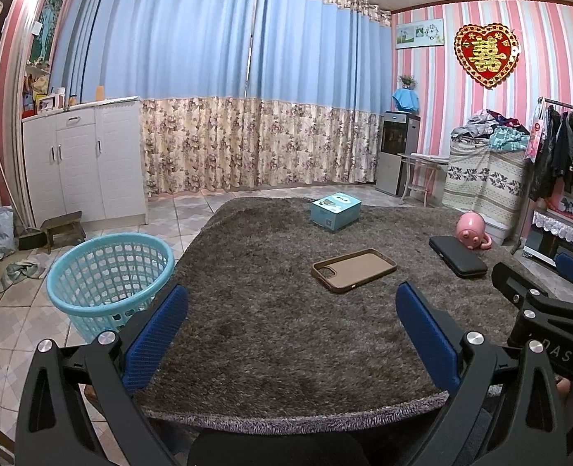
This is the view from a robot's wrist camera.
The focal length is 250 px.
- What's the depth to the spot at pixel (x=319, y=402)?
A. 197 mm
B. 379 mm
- A. 197 mm
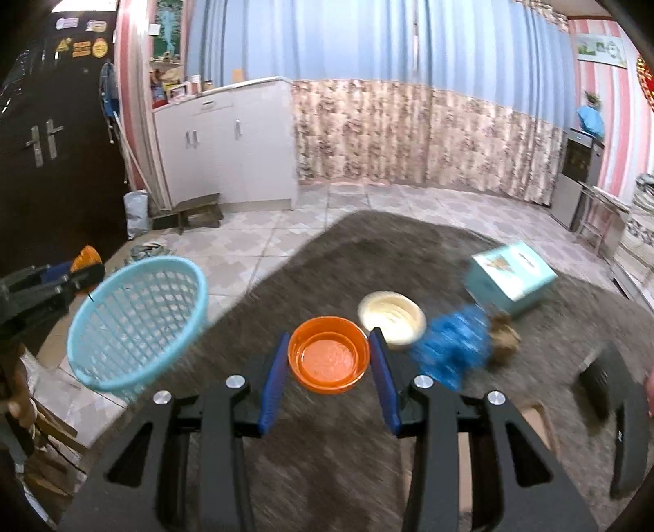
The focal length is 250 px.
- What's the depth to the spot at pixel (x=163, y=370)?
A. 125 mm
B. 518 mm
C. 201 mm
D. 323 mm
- C. 201 mm
